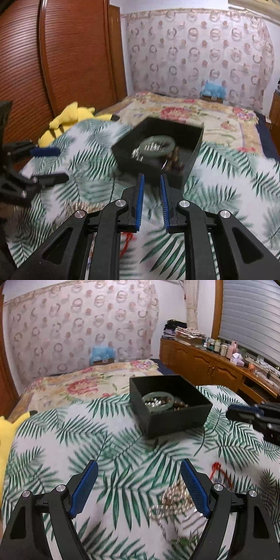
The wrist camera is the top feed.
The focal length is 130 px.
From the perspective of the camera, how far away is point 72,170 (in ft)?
0.879

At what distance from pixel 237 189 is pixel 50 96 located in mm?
1099

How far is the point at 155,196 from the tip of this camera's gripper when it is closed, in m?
0.085

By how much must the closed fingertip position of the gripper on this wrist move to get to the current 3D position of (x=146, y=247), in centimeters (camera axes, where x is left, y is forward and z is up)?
(0.8, 0.5, -9.8)

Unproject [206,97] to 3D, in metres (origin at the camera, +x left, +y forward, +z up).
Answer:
(-0.905, 1.596, 0.598)

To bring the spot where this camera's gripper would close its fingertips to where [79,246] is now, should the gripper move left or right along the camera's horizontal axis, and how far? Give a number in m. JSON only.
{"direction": "left", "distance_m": 0.046}

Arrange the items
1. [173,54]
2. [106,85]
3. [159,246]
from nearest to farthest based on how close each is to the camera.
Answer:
1. [159,246]
2. [106,85]
3. [173,54]

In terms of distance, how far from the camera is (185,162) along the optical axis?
0.244 metres

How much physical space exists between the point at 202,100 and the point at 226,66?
86.2cm

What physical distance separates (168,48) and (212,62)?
67.4cm

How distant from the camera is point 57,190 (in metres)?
0.225

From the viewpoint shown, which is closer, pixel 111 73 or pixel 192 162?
pixel 192 162

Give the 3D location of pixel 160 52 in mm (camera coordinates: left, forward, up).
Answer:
(-288, 1716, 1370)

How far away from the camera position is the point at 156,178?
19.3 cm

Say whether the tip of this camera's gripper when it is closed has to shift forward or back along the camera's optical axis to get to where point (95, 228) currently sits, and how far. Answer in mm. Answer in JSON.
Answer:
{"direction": "back", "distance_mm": 62}

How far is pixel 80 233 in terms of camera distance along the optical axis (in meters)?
0.053

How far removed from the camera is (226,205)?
156 mm

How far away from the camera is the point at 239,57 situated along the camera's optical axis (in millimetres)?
1164

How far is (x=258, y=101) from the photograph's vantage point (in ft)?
4.196

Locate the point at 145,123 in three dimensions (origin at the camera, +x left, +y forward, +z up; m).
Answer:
(-0.012, 0.292, 0.038)

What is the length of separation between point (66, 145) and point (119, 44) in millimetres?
2198

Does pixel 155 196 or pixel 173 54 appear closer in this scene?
pixel 155 196

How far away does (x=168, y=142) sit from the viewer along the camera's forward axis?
25.9 cm

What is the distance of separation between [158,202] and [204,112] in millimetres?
1066

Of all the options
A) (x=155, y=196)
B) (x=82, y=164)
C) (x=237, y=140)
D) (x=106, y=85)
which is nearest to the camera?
(x=155, y=196)

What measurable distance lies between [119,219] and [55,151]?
200mm

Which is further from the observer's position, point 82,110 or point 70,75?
point 70,75
